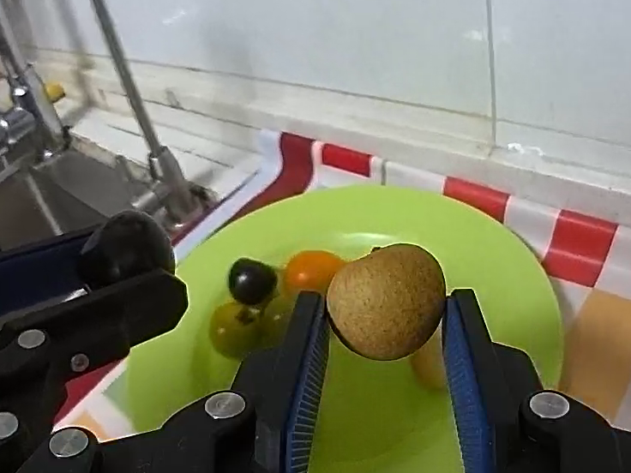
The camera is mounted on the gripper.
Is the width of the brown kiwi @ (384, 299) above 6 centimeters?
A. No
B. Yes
A
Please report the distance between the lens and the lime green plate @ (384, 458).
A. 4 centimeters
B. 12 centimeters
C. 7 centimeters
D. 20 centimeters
D
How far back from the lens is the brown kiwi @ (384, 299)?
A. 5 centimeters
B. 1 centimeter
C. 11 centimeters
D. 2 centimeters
C
